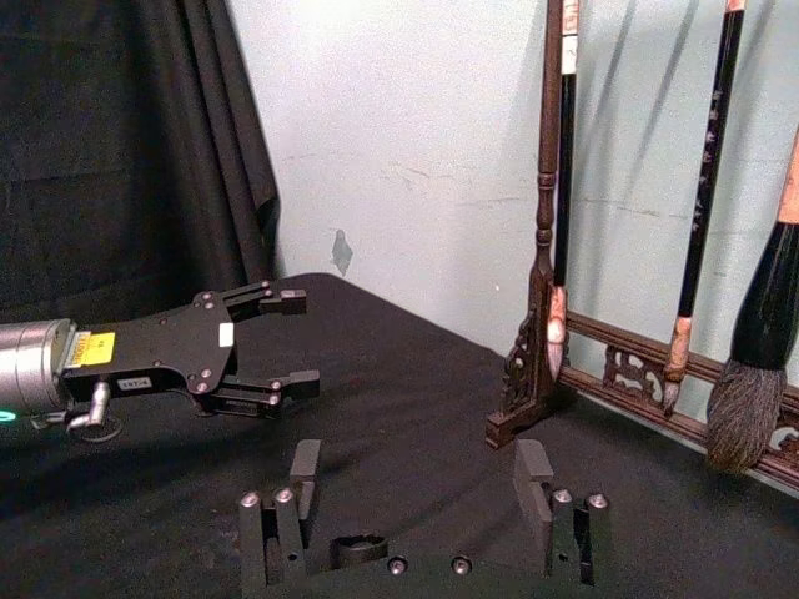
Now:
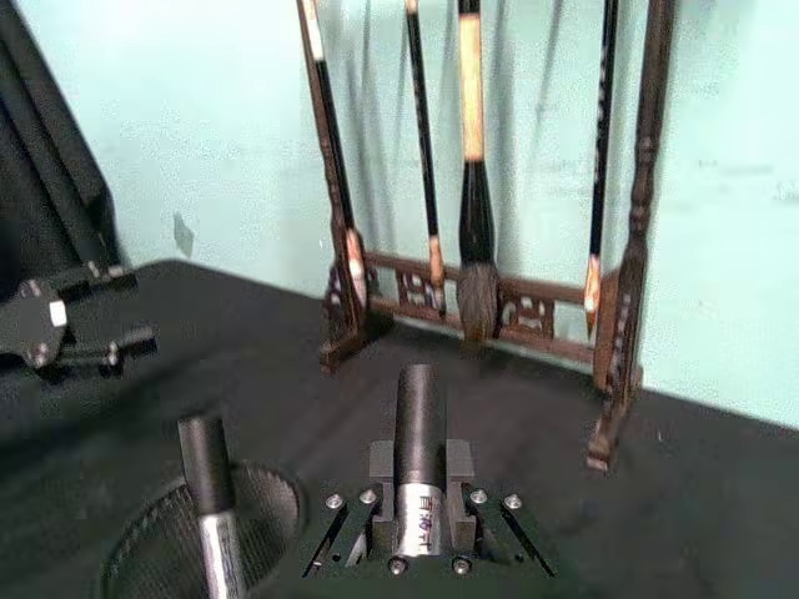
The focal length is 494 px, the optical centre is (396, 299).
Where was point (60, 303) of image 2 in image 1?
[230, 324]
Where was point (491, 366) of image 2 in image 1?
[724, 490]
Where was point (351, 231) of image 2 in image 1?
[560, 288]
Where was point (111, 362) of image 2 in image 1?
[271, 401]
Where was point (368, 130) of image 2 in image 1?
[592, 165]
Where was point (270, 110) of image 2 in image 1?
[467, 132]
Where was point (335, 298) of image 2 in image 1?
[519, 361]
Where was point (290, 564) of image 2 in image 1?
on the gripper
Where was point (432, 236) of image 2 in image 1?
[684, 315]
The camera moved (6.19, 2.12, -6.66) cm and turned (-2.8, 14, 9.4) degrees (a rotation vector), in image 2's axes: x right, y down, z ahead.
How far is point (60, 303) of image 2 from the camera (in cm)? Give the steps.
Match in image 1: (230, 324)
Lens distortion: small
With the camera's turn undone = (230, 324) rotated by (2.8, -14, -9.4) degrees = (87, 342)
Disparity in y = 342 - 303 = 39 px
Pixels from centre = 342 - 299 = 43 px
Depth = (focal length · move down - pixels from centre · move ahead) / disparity = (494 · 2.12 - 43 · (-6.66)) / 39 = (1047.28 - (-286.38)) / 39 = 1333.66 / 39 = 34.2 cm
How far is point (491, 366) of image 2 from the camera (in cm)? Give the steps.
Match in image 1: (724, 490)
Lens distortion: small
With the camera's turn undone = (724, 490) rotated by (2.8, -14, -9.4) degrees = (589, 403)
Disparity in x = 589 - 491 = 98 px
Pixels from centre = 589 - 396 = 193 px
Depth = (focal length · move right - pixels from centre · move ahead) / disparity = (494 · 6.19 - 193 · (-6.66)) / 98 = (3057.86 - (-1285.38)) / 98 = 4343.24 / 98 = 44.3 cm
